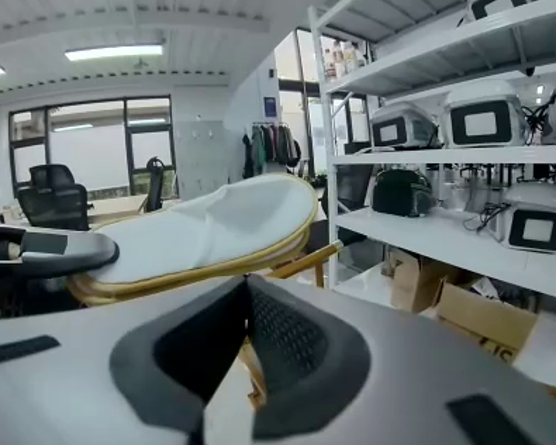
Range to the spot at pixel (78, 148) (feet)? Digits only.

9.2

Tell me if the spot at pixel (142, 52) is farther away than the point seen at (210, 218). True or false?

true

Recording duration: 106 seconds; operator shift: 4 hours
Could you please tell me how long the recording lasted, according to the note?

The recording lasted 106 seconds.

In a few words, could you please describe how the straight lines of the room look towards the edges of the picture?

Curved by wide-angle distortion

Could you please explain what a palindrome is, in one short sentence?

A palindrome is a word or phrase that reads the same forwards and backwards.

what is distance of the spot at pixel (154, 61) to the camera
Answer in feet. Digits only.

8.1

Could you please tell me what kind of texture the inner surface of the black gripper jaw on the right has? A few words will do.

A bumpy, grid-like texture

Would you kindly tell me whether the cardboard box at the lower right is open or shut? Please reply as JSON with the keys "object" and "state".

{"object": "cardboard box", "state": "open"}

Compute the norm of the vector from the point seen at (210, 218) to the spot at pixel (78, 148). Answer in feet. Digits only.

15.2

